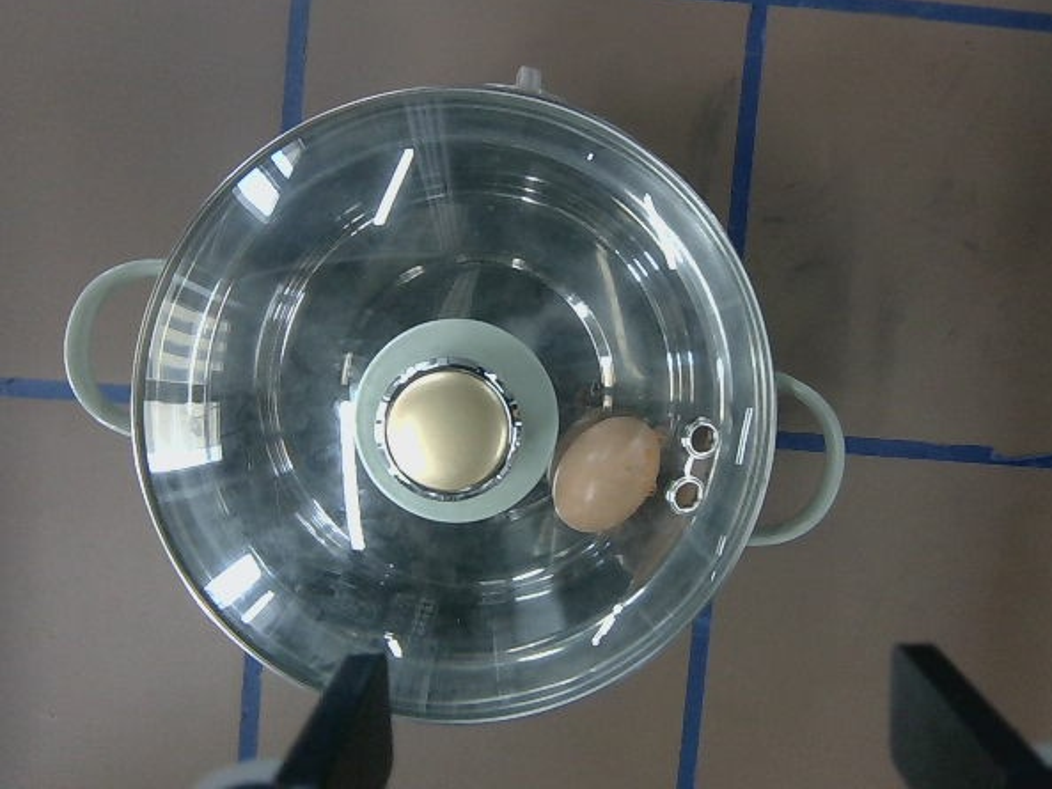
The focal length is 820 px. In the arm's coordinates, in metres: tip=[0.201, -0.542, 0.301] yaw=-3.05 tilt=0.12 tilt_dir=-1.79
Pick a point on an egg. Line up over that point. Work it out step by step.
Egg: pixel (605, 477)
Where the gripper would land: (584, 504)
Error right in the picture ≈ 0.010 m
Error up in the picture ≈ 0.012 m
Picture right, in the arm's axes = (cos(yaw), sin(yaw)) = (cos(-3.05), sin(-3.05)) = (-0.996, -0.091)
Picture up, in the arm's axes = (-sin(yaw), cos(yaw)) = (0.091, -0.996)
Move = error right × picture right + error up × picture up = 0.010 × (-0.996, -0.091) + 0.012 × (0.091, -0.996) = (-0.009, -0.013) m
Goal = tip + move = (0.201, -0.542) + (-0.009, -0.013) = (0.192, -0.555) m
Length of the move = √((-0.009)² + (-0.013)²) = 0.016 m
Lined up before moving (within 0.02 m)? 0.016 < 0.02, so yes
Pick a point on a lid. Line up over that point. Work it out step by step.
Lid: pixel (455, 412)
Where the gripper would land: (584, 504)
Error right in the picture ≈ -0.044 m
Error up in the picture ≈ 0.047 m
Picture right, in the arm's axes = (cos(yaw), sin(yaw)) = (cos(-3.05), sin(-3.05)) = (-0.996, -0.091)
Picture up, in the arm's axes = (-sin(yaw), cos(yaw)) = (0.091, -0.996)
Move = error right × picture right + error up × picture up = -0.044 × (-0.996, -0.091) + 0.047 × (0.091, -0.996) = (0.048, -0.043) m
Goal = tip + move = (0.201, -0.542) + (0.048, -0.043) = (0.249, -0.585) m
Length of the move = √(0.048² + (-0.043)²) = 0.064 m
Lined up before moving (within 0.02 m)? 0.064 ≥ 0.02, so no
